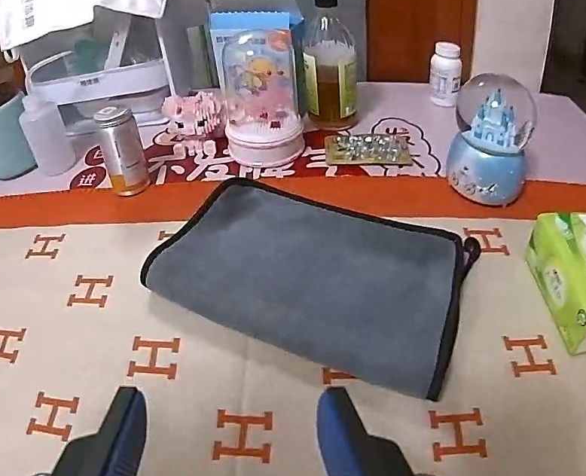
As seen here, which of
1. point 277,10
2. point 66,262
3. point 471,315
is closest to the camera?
point 471,315

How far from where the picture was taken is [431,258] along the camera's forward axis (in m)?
0.45

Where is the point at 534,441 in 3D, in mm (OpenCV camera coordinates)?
(207, 161, 319)

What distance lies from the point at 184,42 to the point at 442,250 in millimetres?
521

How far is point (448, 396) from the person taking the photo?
1.172 feet

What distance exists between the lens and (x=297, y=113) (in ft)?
2.00

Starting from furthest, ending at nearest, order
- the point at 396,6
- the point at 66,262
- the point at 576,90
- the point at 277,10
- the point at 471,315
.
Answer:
the point at 576,90 → the point at 396,6 → the point at 277,10 → the point at 66,262 → the point at 471,315

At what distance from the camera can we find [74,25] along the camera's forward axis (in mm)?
549

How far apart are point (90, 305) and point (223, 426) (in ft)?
0.66

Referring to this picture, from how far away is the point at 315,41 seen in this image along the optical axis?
0.59m

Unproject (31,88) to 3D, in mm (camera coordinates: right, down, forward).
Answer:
(-403, -247, 617)

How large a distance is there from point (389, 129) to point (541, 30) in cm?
40.5

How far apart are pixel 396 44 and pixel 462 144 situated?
0.35m

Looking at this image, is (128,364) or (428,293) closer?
(128,364)

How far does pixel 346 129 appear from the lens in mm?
668

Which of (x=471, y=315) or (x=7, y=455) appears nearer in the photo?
(x=7, y=455)

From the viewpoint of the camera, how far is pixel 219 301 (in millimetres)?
411

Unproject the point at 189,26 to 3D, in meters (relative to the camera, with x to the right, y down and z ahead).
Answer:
(-0.160, -0.352, 0.692)

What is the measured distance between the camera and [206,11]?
727 mm

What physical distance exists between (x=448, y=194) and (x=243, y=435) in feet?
1.24

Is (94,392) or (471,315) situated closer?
(94,392)

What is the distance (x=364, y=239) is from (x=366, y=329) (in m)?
0.12

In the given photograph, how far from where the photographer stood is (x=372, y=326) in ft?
1.29
